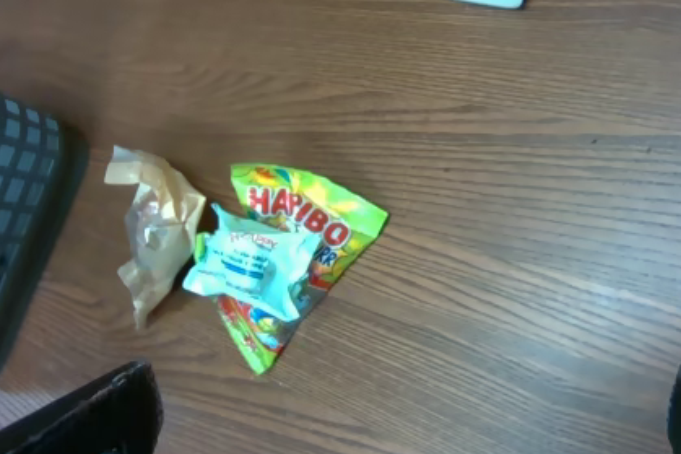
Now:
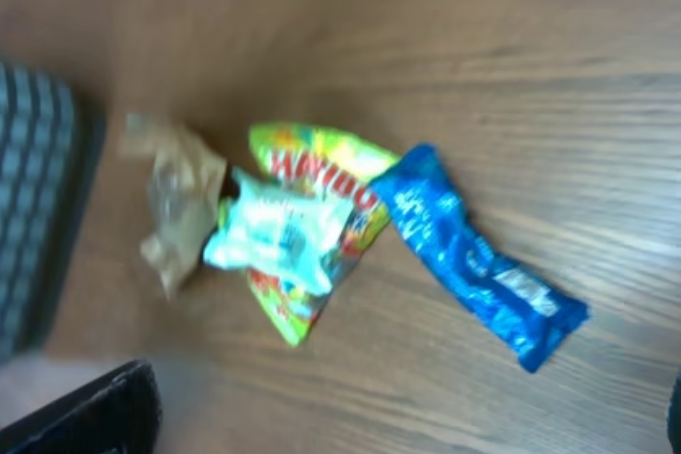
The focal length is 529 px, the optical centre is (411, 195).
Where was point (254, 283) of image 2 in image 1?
[224, 313]
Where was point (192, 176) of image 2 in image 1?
[173, 206]
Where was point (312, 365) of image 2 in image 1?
[275, 395]
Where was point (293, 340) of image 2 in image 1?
[258, 370]
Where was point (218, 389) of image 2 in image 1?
[179, 420]
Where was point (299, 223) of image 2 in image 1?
[271, 253]
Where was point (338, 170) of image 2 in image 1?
[312, 207]
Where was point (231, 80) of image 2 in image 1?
[215, 120]
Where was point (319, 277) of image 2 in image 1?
[288, 307]
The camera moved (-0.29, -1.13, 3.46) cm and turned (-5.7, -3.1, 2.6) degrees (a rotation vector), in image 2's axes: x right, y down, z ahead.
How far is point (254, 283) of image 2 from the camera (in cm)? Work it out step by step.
Match in image 1: (224, 313)
Lens distortion: small
Without the rotation = (224, 313) rotated by (5.7, 3.1, -2.6) degrees = (263, 265)
Parallax in y = 265 - 283 = -18 px
Pixels from centre = 265 - 195 = 70 px
Depth = (focal length * move down - pixels from centre * move ahead) / parallax = (529 * (-1.13) - 70 * 3.46) / (-18) = (-597.77 - 242.2) / (-18) = -839.97 / (-18) = 46.7 cm
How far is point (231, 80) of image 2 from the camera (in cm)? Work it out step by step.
Match in image 1: (215, 120)
Lens distortion: small
Without the rotation = (215, 120) rotated by (5.7, 3.1, -2.6) degrees = (239, 76)
Parallax in x = 239 - 231 = 8 px, too small to triangulate
Estimated depth ≈ 54.5 cm
